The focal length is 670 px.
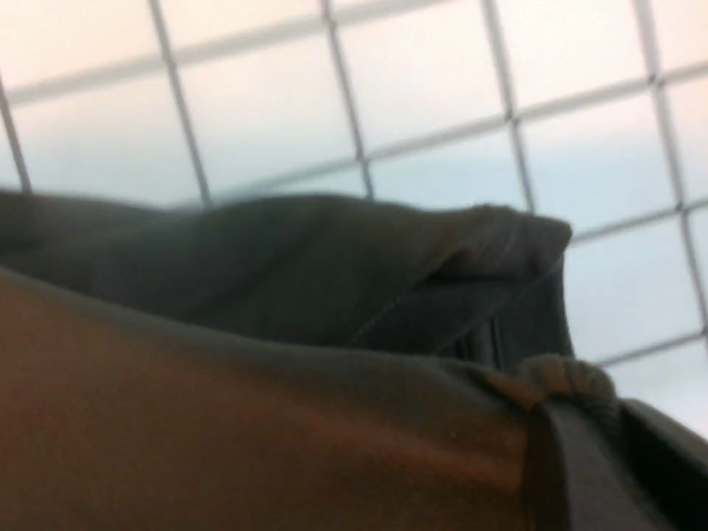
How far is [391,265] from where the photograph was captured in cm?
19.5

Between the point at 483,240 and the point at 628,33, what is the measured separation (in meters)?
0.077

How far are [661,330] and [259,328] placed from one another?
0.410 feet

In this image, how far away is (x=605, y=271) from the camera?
0.208 m

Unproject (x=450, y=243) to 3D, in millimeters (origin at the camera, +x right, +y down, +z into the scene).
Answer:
(28, -7, 196)

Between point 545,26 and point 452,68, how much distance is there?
0.101ft

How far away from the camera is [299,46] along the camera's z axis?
19.3 centimetres

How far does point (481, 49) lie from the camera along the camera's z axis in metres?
0.200

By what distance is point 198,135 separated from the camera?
191 mm

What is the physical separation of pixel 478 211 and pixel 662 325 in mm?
70

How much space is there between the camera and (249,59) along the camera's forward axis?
191 millimetres

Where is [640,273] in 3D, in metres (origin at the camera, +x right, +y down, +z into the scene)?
(0.089, 0.002, 0.209)

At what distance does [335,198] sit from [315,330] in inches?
1.54

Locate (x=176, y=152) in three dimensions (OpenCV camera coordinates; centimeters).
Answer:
(-5.0, -3.2, 19.0)

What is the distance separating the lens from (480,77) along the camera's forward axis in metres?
0.200

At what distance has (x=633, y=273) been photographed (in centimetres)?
20.9

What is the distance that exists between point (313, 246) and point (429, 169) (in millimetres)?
42

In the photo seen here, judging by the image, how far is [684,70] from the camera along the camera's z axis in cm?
20.8
